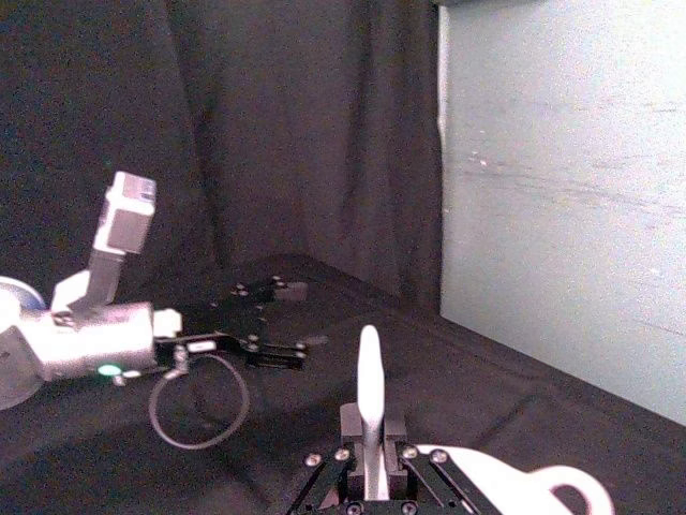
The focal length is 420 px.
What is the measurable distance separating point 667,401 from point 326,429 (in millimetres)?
606

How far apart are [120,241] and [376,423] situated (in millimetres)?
227

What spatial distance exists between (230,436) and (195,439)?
3.4 centimetres

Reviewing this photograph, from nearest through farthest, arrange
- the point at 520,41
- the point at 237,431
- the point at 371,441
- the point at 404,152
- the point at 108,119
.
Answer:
the point at 371,441 < the point at 237,431 < the point at 108,119 < the point at 520,41 < the point at 404,152

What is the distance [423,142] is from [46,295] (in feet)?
2.46

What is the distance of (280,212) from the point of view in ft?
2.87

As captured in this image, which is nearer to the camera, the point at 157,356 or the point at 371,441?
the point at 371,441

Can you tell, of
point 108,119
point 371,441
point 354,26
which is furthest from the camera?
point 354,26

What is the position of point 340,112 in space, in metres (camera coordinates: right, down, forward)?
(-0.004, -0.290, 0.836)

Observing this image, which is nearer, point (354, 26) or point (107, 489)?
point (107, 489)

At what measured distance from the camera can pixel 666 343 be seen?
2.157 ft

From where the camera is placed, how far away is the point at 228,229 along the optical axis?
2.750 ft

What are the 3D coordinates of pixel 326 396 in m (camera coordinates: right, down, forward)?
(-0.017, 0.152, 0.465)

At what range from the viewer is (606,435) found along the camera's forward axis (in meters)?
0.39

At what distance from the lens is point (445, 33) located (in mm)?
824

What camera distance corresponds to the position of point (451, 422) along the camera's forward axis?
42.2 cm

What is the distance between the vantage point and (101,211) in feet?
2.31

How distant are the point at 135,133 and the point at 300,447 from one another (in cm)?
57.2

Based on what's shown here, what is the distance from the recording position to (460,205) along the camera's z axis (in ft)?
2.96

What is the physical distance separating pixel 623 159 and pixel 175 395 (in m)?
0.71

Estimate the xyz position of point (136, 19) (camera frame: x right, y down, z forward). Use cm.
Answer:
(-31.6, -36.7, 64.3)

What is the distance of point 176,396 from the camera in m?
0.47

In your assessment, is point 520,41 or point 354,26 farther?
point 354,26
